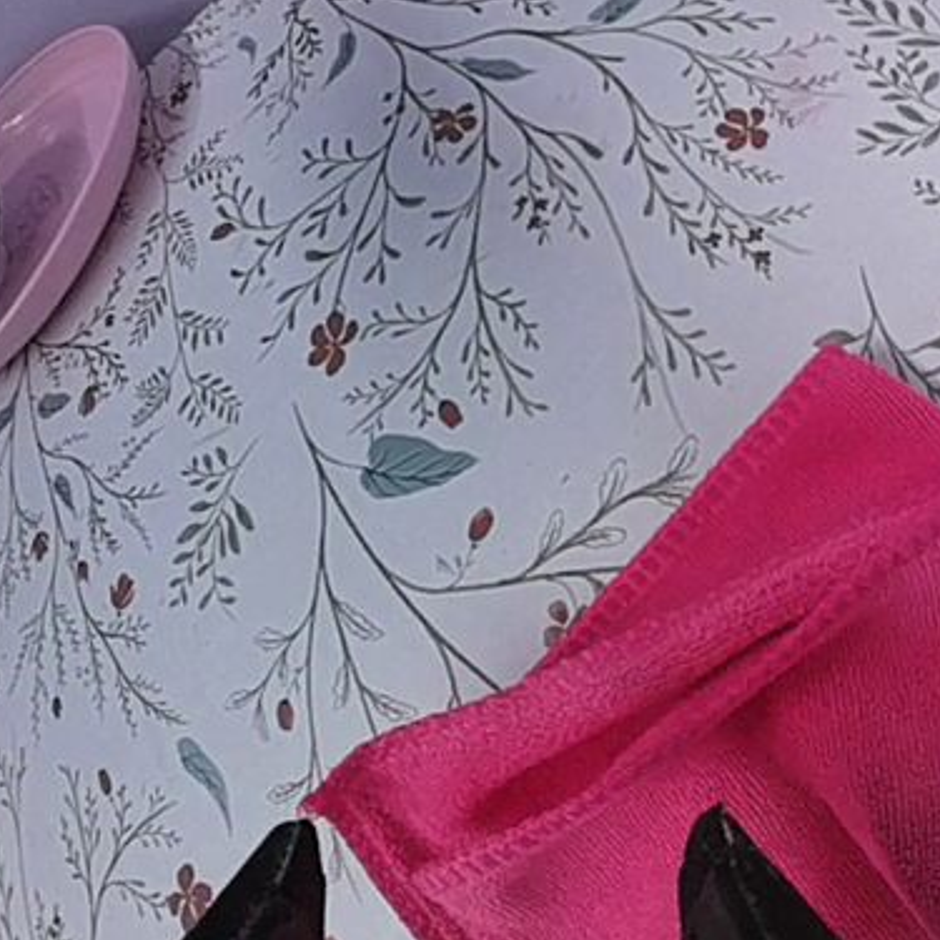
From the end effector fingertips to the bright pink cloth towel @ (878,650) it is 7.2cm.
